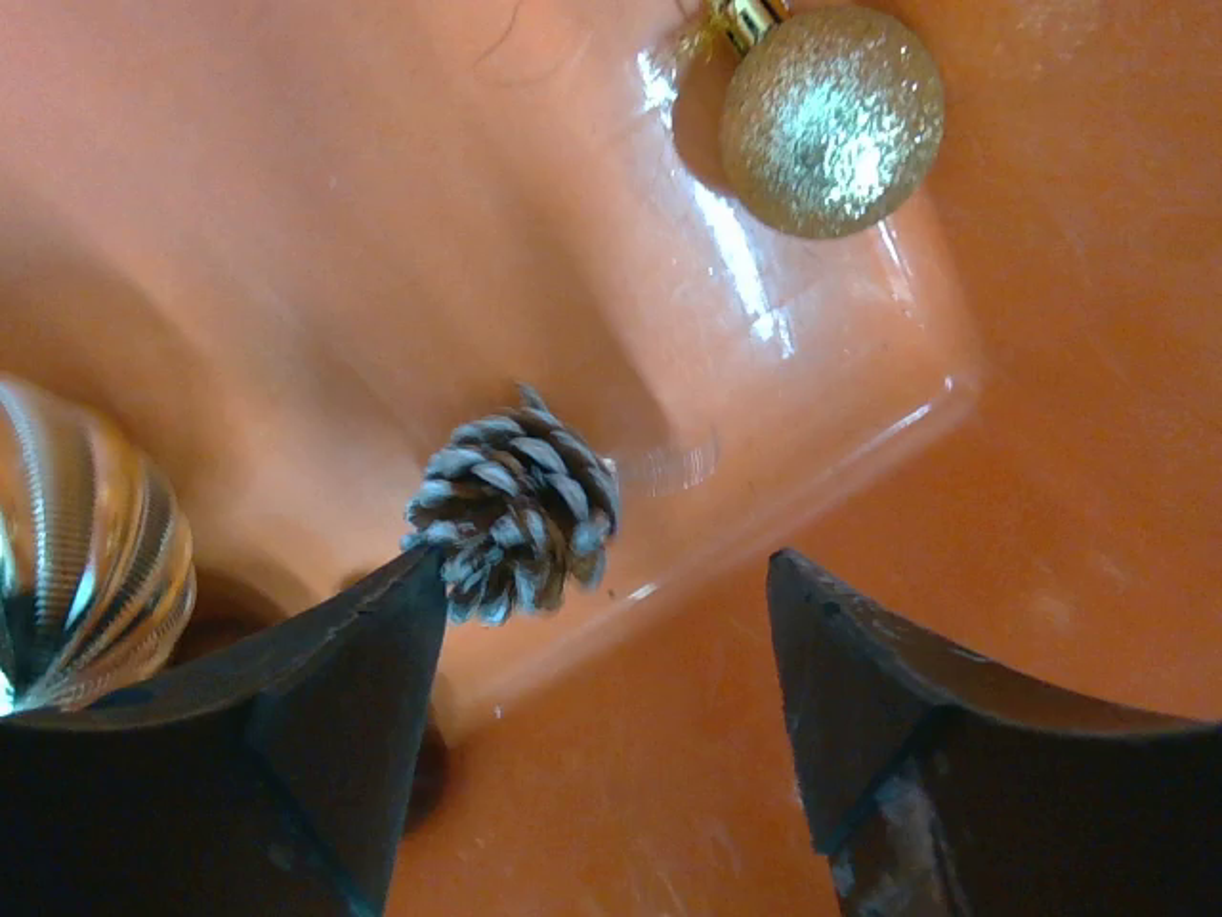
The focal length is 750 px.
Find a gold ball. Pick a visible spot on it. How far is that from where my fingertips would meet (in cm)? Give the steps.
Where the fingertips would meet: pixel (604, 562), depth ≈ 14.9 cm
Gold ball: pixel (833, 113), depth ≈ 11.9 cm
Ahead = object depth - fingertip depth = 11.9 - 14.9 = -3.0 cm
Right of the fingertips ≈ 3.7 cm
Down from the fingertips ≈ -7.6 cm
Distance = √(ahead² + right² + down²) = √((-3.0)² + 3.7² + (-7.6)²) = 9.0 cm
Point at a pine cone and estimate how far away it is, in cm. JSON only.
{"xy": [520, 501], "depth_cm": 14.7}
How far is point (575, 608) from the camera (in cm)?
20.8
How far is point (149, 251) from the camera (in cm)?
14.8
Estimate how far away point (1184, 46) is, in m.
0.09
